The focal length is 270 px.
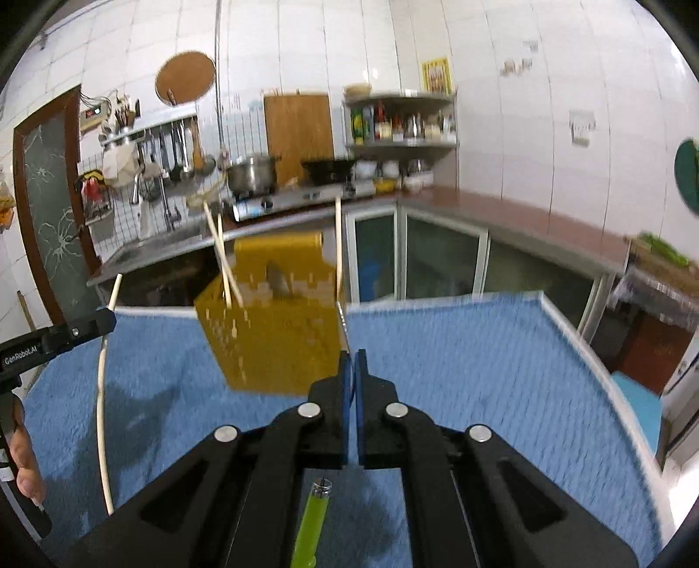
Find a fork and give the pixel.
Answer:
(317, 520)

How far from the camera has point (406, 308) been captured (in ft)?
1.43

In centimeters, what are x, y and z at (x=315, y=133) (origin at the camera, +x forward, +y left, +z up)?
(149.3, 22.1, 97.4)

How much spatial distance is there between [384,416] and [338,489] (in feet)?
0.59

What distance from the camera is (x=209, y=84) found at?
1041 millimetres

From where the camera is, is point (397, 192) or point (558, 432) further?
point (397, 192)

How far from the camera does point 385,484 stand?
0.19 m

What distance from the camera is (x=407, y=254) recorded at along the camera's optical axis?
4.661ft

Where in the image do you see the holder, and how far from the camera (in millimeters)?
[271,332], 249 millimeters

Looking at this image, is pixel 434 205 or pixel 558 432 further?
pixel 434 205

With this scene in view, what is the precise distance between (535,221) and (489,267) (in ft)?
0.93

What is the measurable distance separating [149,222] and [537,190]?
213.4 cm

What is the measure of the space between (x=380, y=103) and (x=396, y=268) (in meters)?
1.05

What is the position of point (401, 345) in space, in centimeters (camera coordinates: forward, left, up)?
(36.0, -7.0, -8.0)

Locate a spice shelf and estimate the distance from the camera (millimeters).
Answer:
[402, 127], 1502 millimeters

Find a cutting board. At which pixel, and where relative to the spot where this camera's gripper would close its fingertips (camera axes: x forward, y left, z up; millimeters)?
(299, 127), offset (1303, 312, 1023)

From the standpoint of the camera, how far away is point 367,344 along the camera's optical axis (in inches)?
14.41

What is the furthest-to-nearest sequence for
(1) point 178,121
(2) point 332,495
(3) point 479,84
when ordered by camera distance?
1. (3) point 479,84
2. (1) point 178,121
3. (2) point 332,495

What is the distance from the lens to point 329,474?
0.20 metres

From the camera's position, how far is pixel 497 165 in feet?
4.20

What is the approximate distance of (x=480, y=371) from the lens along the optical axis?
0.30 metres
